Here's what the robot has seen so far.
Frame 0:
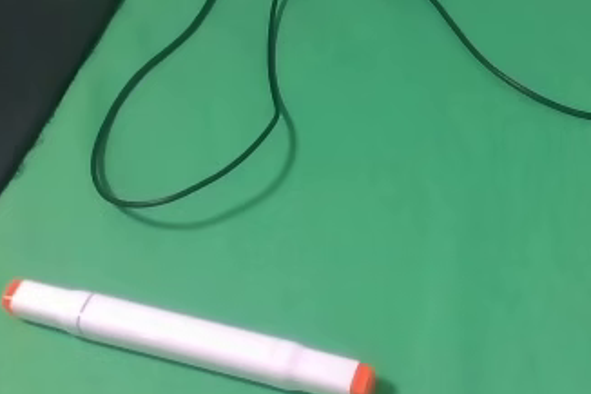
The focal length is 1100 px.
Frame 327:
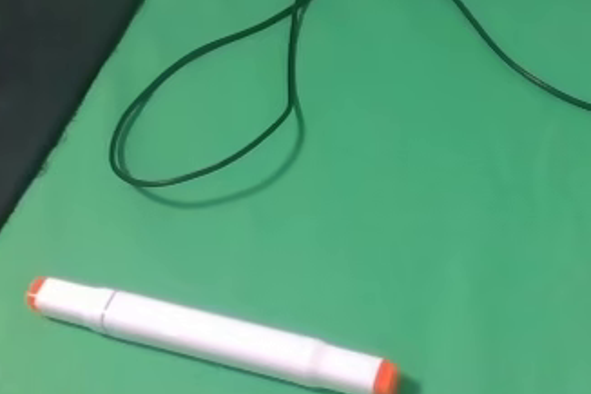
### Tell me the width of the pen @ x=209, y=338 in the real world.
Approximately 0.018 m.

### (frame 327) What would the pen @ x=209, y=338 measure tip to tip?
About 0.155 m, I think.

